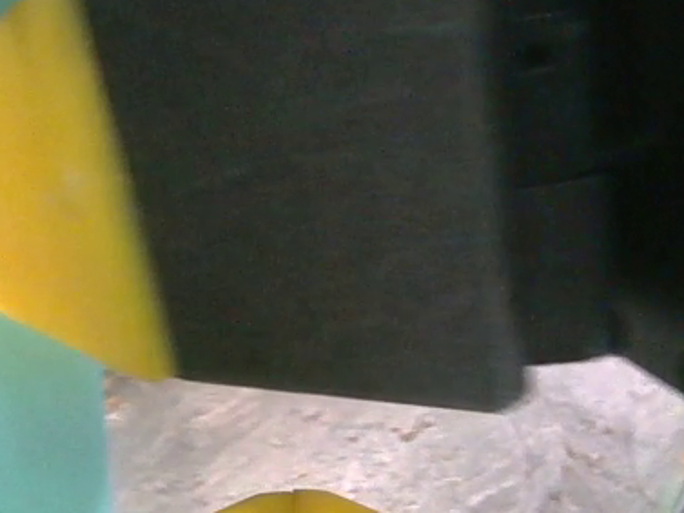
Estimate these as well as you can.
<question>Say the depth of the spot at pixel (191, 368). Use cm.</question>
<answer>6.3</answer>
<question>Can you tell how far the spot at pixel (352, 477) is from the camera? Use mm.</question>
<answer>156</answer>
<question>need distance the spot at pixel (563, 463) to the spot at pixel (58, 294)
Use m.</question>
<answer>0.211</answer>
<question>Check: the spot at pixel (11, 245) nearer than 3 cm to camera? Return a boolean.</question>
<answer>false</answer>
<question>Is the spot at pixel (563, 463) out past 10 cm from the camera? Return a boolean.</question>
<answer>true</answer>
